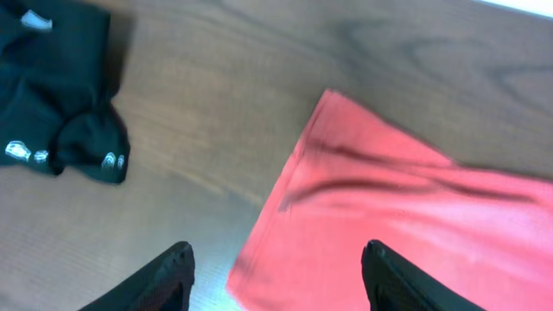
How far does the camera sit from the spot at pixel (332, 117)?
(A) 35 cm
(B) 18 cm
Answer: A
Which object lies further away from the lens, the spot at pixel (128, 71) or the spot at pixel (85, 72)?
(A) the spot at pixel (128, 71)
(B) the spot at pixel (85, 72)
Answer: A
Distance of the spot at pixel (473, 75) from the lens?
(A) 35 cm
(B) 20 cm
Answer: A
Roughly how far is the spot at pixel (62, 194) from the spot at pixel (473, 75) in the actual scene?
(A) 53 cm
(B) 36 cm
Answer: A
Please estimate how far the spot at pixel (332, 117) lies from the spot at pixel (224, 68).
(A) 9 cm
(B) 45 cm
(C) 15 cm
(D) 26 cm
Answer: C
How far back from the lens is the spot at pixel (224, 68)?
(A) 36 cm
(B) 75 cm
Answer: A
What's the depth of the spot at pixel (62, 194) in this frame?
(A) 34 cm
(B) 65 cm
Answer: A
